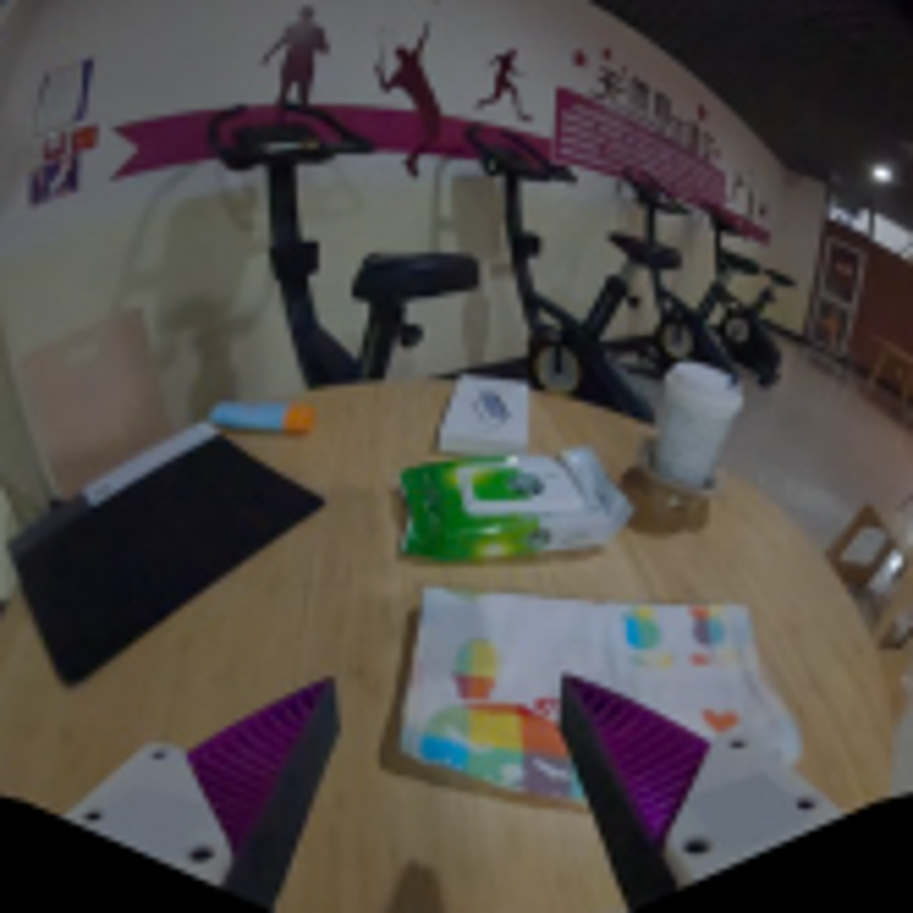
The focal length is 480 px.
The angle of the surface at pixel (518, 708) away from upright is 85°.
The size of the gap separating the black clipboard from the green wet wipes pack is 3.3in.
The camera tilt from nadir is 59°.
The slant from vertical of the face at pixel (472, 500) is 80°.
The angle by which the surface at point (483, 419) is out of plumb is 86°.
